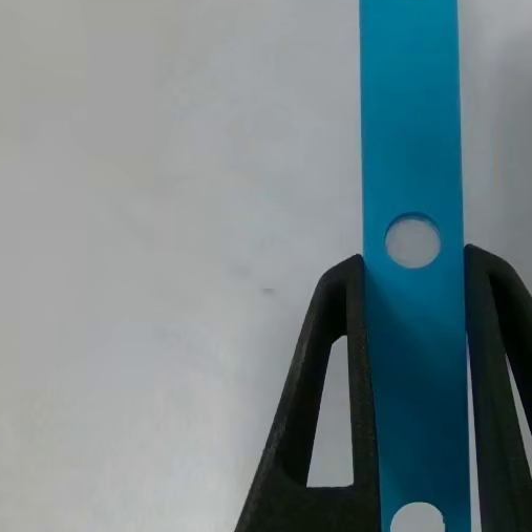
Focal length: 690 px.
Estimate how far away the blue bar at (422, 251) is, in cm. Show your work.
Physical size: about 1.9 cm
Opposite edges: (363, 253), (462, 250)
Size in the image = sqrt((462 - 363)^2 + (253 - 250)^2) = 99 px
Distance = focal length * physical size / size in the image = 690 * 1.9 / 99 = 13.2 cm
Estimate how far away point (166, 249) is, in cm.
16.5
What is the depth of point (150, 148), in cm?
16.7
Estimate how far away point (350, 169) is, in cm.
16.6
